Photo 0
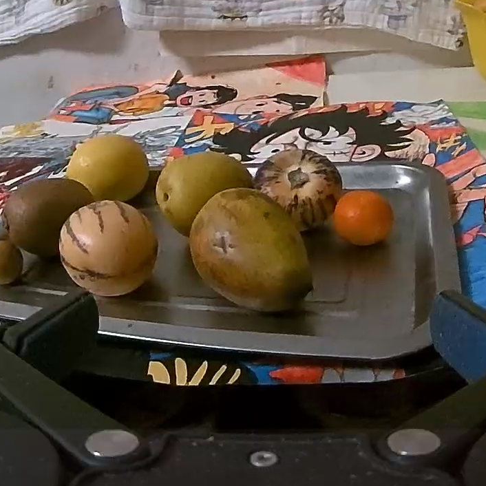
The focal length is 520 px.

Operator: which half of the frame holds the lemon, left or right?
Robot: left
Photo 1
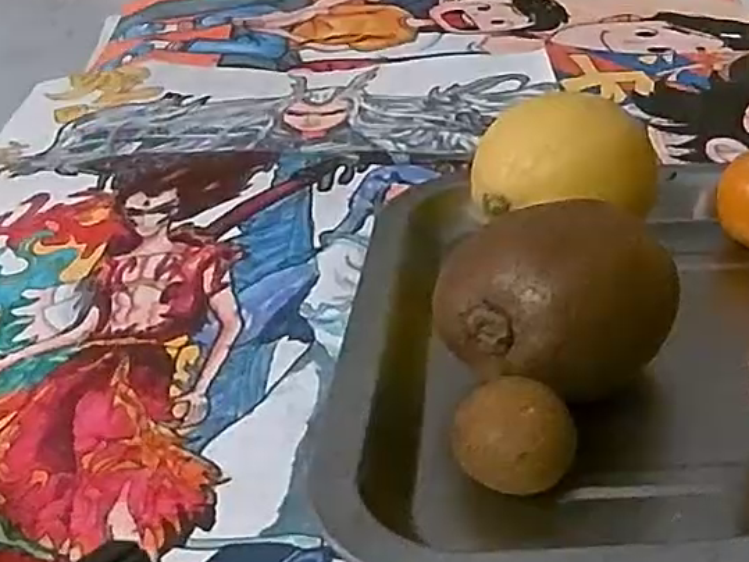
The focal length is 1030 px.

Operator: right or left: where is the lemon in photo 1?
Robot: right
